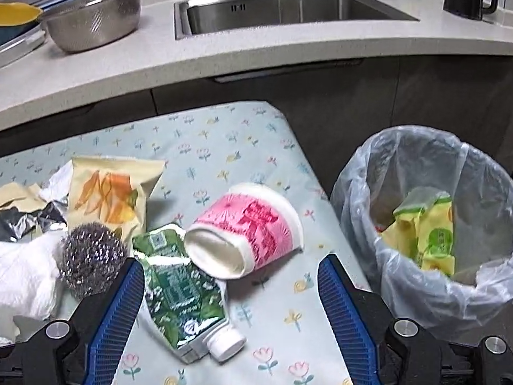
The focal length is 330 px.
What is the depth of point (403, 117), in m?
0.690
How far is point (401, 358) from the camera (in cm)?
6.6
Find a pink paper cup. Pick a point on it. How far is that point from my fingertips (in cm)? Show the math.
Where the fingertips would meet: at (233, 272), depth ≈ 12.9 cm
Pink paper cup: at (251, 228), depth ≈ 24.8 cm
Ahead = object depth - fingertip depth = 24.8 - 12.9 = 11.9 cm
Right of the fingertips ≈ 1.4 cm
Down from the fingertips ≈ -0.1 cm
Straight-line distance = sqrt(ahead^2 + right^2 + down^2) = sqrt(11.9^2 + 1.4^2 + (-0.1)^2) = 12.0 cm
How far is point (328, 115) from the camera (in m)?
0.656
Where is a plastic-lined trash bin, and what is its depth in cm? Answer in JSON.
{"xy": [494, 242], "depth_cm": 34.4}
